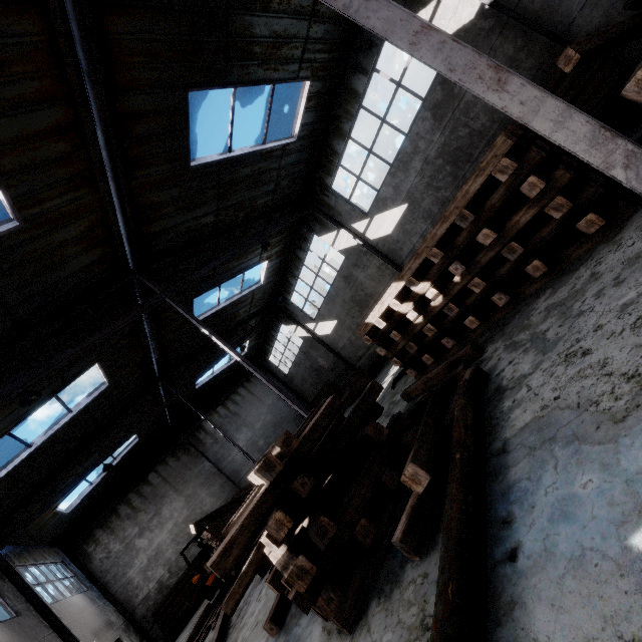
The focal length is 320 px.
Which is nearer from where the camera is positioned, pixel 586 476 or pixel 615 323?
pixel 586 476

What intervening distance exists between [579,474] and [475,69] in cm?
340

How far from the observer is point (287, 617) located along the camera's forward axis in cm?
516

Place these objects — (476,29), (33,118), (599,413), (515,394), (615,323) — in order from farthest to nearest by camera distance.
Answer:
(476,29)
(33,118)
(515,394)
(615,323)
(599,413)

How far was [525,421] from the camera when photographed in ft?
10.6

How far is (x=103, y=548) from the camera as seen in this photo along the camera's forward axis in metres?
18.1

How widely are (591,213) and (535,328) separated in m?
1.66

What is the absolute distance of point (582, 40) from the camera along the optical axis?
4.41 m

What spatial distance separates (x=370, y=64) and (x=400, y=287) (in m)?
8.19

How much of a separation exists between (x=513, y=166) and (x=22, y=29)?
7.54m

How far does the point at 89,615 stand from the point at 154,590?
4.67 m

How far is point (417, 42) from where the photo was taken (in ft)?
9.73

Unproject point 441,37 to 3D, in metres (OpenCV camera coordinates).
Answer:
(1.07, -2.52, 2.85)

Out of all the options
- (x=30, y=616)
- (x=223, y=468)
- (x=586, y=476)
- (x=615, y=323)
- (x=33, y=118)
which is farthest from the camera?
(x=223, y=468)

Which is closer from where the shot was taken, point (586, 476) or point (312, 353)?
point (586, 476)

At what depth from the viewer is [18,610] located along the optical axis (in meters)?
10.0

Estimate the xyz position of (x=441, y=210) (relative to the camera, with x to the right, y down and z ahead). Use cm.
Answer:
(438, -402, 1163)

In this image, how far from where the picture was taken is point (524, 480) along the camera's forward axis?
2686 millimetres

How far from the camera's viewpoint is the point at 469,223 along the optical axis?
5.44 meters

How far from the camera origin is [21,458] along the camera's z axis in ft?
34.7

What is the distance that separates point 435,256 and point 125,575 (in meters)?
23.2

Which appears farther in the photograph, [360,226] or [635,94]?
[360,226]

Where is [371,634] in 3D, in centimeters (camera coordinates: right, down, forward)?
(48, 298, 305)
